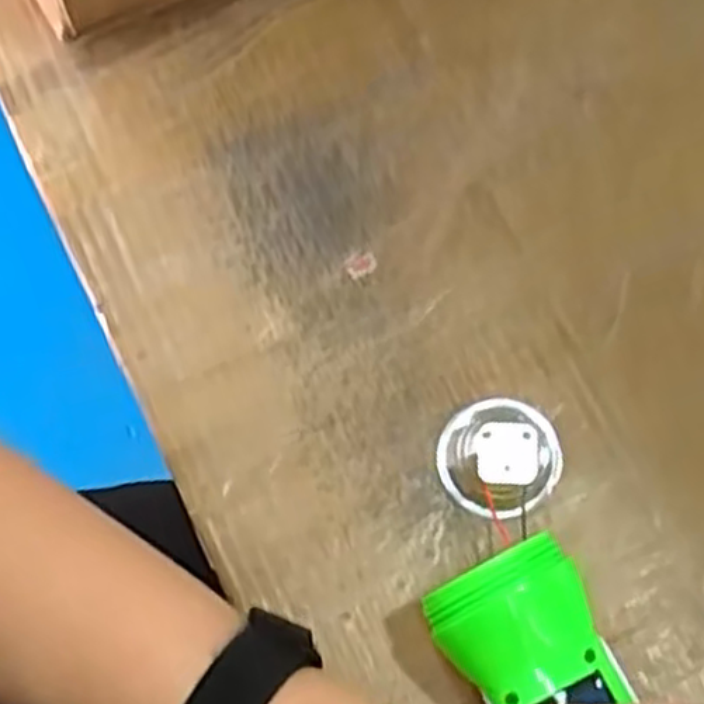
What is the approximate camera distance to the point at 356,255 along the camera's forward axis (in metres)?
0.394

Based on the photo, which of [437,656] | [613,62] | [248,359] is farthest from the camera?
[613,62]

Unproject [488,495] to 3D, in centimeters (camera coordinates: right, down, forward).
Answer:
(5.0, 5.3, 35.5)

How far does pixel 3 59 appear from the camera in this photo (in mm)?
430

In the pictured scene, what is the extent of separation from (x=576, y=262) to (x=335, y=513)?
13.7 centimetres

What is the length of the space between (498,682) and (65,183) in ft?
0.844

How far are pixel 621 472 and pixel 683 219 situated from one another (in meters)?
0.109

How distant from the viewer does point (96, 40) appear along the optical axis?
430 mm

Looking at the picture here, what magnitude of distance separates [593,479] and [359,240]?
0.130m

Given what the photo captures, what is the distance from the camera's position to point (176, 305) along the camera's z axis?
1.269 ft

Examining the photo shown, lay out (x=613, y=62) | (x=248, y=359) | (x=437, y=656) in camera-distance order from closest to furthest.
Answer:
(x=437, y=656), (x=248, y=359), (x=613, y=62)

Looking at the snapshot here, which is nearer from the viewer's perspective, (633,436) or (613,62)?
(633,436)

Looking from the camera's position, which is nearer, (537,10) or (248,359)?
(248,359)

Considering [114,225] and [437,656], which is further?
[114,225]

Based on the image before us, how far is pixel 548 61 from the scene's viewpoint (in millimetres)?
419

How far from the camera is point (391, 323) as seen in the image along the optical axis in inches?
15.06

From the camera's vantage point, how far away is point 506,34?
42.6cm

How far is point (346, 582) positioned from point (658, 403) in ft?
0.447

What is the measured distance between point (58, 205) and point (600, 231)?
8.40 inches

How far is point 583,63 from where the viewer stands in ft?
1.375

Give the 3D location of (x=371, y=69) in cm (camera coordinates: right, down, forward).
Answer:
(0.9, -11.4, 42.6)

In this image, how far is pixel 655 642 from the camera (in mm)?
333

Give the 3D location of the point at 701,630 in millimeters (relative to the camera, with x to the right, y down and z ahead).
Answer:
(125, 99, 335)
